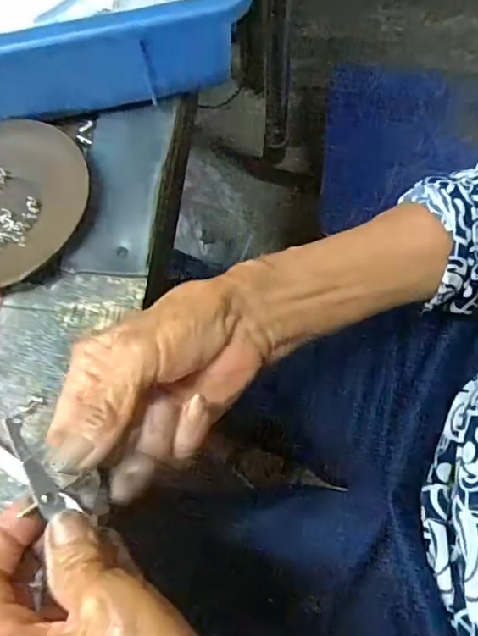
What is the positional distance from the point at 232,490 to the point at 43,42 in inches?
11.48

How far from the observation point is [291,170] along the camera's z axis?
1164 mm

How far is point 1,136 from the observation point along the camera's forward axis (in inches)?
13.88

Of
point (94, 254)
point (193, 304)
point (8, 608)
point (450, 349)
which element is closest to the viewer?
point (8, 608)

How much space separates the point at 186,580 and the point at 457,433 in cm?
18.3

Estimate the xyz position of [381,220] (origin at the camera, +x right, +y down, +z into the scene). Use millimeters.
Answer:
(78, -53, 298)

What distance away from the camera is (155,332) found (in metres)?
0.231

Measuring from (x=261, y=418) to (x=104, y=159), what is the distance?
20.1 centimetres

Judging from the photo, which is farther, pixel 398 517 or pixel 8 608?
pixel 398 517

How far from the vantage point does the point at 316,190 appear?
119.4 centimetres

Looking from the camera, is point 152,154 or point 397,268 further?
point 152,154

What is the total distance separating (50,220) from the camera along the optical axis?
0.334 meters

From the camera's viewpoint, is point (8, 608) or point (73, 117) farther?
point (73, 117)

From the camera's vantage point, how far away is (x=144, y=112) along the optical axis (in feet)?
1.198

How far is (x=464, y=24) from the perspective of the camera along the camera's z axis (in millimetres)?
1496

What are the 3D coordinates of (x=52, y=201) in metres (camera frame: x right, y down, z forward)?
(-0.115, -0.072, 0.338)

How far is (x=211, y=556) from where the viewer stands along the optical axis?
0.354 metres

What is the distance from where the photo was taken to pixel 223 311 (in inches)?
9.75

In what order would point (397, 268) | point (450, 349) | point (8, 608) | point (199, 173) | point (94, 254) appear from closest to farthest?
1. point (8, 608)
2. point (397, 268)
3. point (94, 254)
4. point (450, 349)
5. point (199, 173)

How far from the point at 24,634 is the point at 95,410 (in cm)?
7.9

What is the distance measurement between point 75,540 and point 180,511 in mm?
154

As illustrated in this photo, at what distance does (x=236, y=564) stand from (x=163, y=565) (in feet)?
0.145

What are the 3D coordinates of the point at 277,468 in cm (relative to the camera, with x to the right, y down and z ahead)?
(2.6, 9.8, 37.5)
